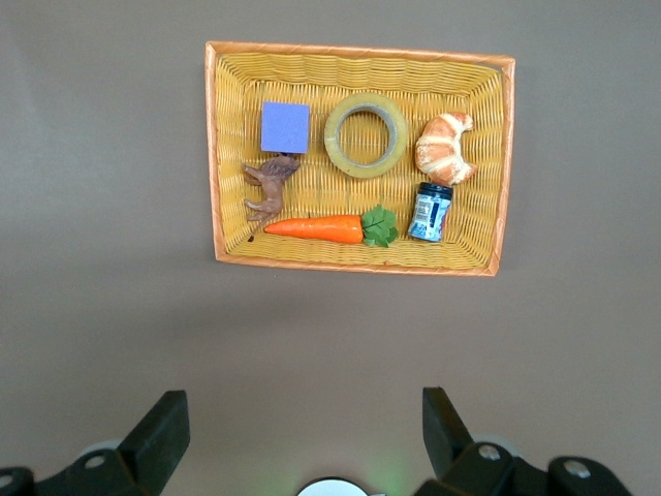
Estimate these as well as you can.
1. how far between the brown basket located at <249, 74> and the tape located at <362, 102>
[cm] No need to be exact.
Roughly 16 centimeters
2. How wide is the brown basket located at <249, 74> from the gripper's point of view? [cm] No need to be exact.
Roughly 39 centimeters
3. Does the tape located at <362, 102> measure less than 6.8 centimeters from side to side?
No
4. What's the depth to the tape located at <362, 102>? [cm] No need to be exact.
Roughly 54 centimeters
